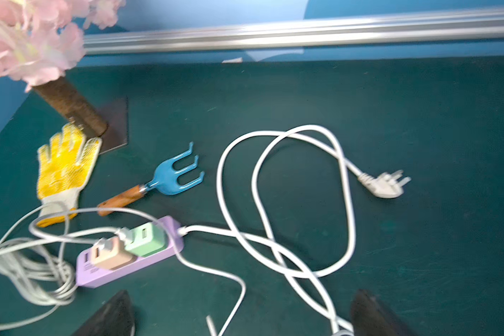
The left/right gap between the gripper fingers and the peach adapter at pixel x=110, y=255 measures 17.2 cm to the left.
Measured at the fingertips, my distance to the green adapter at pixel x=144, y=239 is 26.4 cm.
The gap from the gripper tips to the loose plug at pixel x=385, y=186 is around 32.4 cm.
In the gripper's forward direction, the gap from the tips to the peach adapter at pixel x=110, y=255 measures 17.6 cm.
